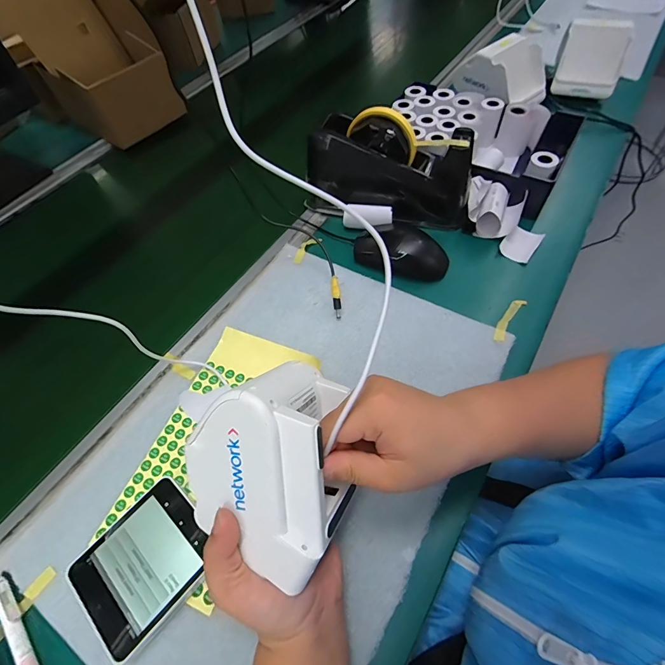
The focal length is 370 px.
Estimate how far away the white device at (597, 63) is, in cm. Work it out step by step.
Endpoints: (605, 19), (579, 97)
Physical size: about 13.3 cm
Size in the image = sqrt((605 - 579)^2 + (97 - 19)^2) = 82 px
Depth = focal length * physical size / size in the image = 370 * 13.3 / 82 = 60.0 cm
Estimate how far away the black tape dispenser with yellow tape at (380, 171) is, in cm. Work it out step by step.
Endpoints: (307, 156), (468, 180)
Physical size: about 20.4 cm
Size in the image = sqrt((468 - 307)^2 + (180 - 156)^2) = 163 px
Depth = focal length * physical size / size in the image = 370 * 20.4 / 163 = 46.3 cm
